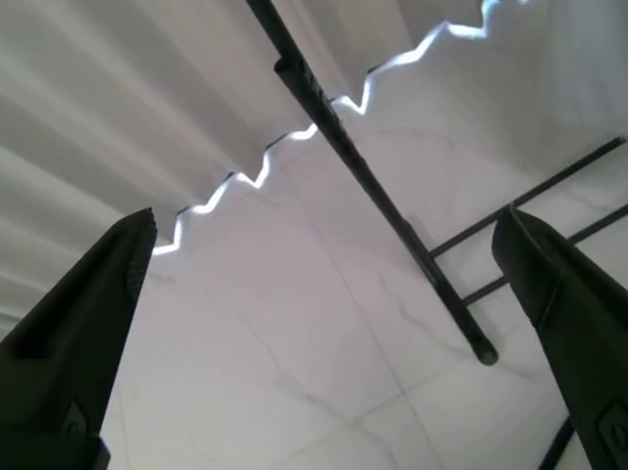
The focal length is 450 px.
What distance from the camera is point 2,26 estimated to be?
2.935ft

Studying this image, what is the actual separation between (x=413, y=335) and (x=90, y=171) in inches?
39.70

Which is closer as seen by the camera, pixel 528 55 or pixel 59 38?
pixel 59 38

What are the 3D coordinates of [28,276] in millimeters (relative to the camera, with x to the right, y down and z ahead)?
(-911, 133, 1348)

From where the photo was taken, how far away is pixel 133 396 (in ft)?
4.384

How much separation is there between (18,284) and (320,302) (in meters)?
0.974

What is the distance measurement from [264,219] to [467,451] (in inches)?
33.30

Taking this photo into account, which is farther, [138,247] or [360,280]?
[360,280]

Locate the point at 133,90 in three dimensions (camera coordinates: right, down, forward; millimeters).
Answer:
(-481, -384, 1145)

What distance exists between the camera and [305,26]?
1.206 m

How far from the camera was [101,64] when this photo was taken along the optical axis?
1.057m

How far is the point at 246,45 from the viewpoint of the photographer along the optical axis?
3.883 ft

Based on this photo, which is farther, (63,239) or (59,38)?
(63,239)

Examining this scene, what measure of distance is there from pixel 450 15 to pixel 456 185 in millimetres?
567

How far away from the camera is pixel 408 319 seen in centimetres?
108.0

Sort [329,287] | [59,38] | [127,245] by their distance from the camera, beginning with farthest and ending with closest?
[329,287], [59,38], [127,245]

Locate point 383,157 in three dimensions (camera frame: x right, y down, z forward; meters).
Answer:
(0.204, -0.227, 1.319)

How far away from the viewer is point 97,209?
4.347 ft

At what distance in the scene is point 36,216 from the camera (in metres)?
1.237

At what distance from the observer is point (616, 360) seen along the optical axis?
138 millimetres

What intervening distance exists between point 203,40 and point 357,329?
0.849 metres

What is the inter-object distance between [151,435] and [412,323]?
816mm

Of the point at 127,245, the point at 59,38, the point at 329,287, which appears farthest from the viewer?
the point at 329,287
